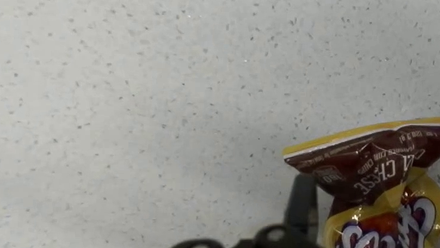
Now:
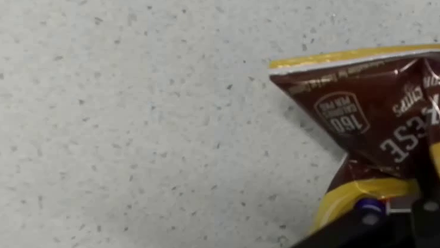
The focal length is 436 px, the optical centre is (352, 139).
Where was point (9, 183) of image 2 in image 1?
[123, 229]
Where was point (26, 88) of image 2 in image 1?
[125, 171]
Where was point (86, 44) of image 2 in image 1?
[159, 140]
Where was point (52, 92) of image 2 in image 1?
[141, 172]
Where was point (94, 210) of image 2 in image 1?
[176, 239]
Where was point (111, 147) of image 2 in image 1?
[182, 201]
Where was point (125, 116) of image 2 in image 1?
[188, 180]
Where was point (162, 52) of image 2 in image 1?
[206, 139]
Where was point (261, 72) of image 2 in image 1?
[270, 143]
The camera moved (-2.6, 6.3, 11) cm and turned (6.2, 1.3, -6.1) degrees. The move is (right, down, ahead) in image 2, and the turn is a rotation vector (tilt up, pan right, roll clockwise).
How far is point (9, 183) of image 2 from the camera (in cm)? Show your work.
Match in image 1: (123, 229)
Lens distortion: small
With the camera's turn undone = (123, 229) rotated by (-6.2, -1.3, 6.1) degrees = (93, 254)
Disparity in x = 93 - 9 = 84 px
Pixels from centre = 93 - 352 = -259 px
Depth = (focal length × move right - pixels from centre × move ahead) / disparity = (436 × (-2.6) - (-259) × 11) / 84 = (-1133.6 - (-2849)) / 84 = 1715.4 / 84 = 20.4 cm
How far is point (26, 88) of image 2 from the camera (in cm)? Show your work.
Match in image 1: (125, 171)
Lens distortion: small
With the camera's turn undone = (125, 171) rotated by (-6.2, -1.3, 6.1) degrees = (105, 194)
Disparity in y = 194 - 88 = 106 px
Pixels from centre = 194 - 139 = 55 px
Depth = (focal length × move down - pixels from centre × move ahead) / disparity = (436 × 6.3 - 55 × 11) / 106 = (2746.8 - 605) / 106 = 2141.8 / 106 = 20.2 cm
